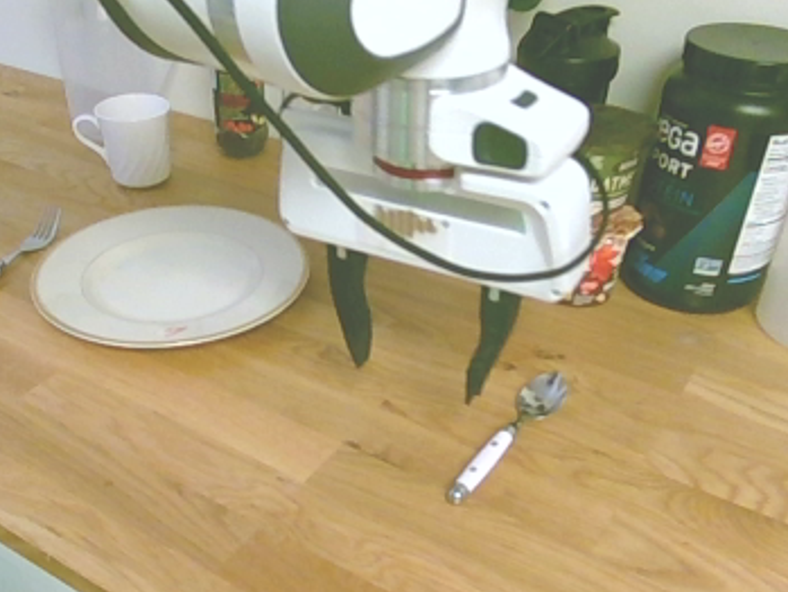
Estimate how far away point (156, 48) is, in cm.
45.9
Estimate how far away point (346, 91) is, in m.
0.395
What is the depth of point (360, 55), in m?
0.377
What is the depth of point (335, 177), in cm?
54.9
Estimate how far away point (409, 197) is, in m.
0.528
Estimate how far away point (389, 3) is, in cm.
37.3
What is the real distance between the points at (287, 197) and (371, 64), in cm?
19.8
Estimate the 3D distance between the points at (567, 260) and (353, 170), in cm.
14.1
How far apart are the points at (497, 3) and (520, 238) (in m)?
0.123
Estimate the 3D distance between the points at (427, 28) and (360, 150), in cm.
13.5
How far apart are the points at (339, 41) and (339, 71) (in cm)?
1.4
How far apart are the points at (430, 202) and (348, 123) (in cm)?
7.0
